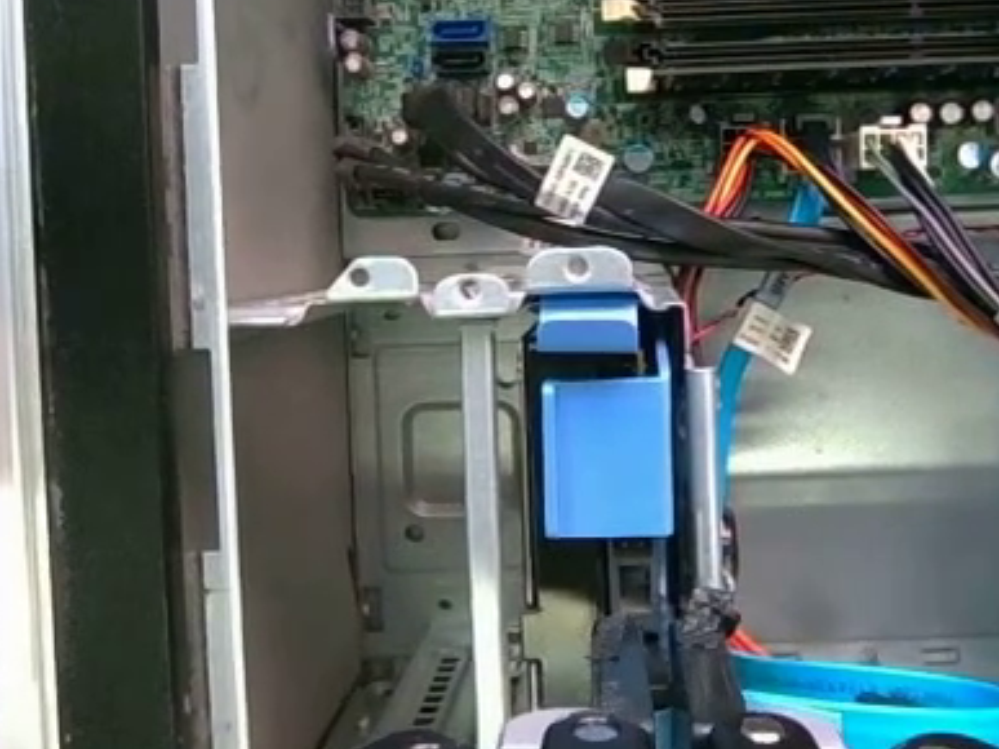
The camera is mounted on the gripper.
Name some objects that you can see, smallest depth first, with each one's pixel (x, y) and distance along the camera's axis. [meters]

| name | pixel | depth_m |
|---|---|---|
| blue plastic latch | [566, 324] | 0.161 |
| blue plastic latch | [607, 453] | 0.163 |
| blue cable | [809, 205] | 0.268 |

